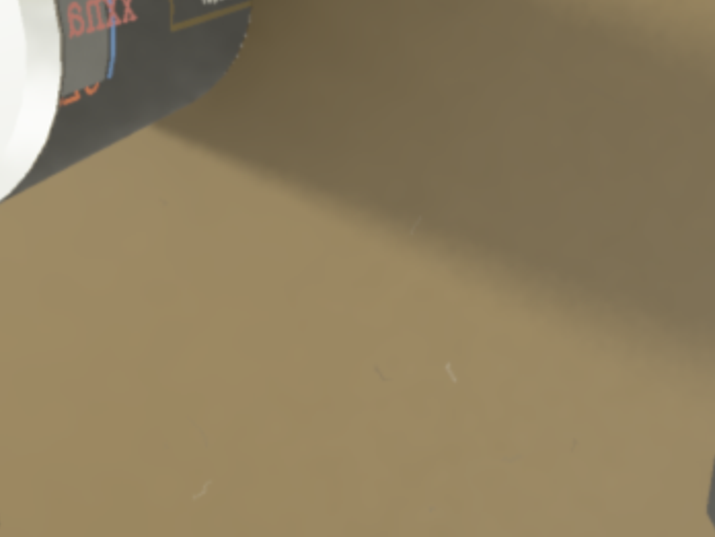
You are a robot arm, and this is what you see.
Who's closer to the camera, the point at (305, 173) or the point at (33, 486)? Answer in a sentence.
Between the point at (305, 173) and the point at (33, 486), the one that comes first in depth is the point at (305, 173).
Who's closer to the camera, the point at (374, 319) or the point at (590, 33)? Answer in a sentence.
Between the point at (374, 319) and the point at (590, 33), the one that comes first in depth is the point at (590, 33).
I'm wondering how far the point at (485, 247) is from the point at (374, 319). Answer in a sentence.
As the crow flies, the point at (374, 319) to the point at (485, 247) is 4.0 centimetres.
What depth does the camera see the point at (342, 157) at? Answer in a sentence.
The camera is separated from the point at (342, 157) by 27.2 centimetres.
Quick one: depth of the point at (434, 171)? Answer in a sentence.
Relative to the camera, the point at (434, 171) sits at a depth of 26.7 centimetres.
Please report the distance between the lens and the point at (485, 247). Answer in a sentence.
The point at (485, 247) appears at a camera distance of 27.2 centimetres.
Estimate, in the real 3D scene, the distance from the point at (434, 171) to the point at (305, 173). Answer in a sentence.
From the point at (434, 171) to the point at (305, 173) it is 3.7 centimetres.
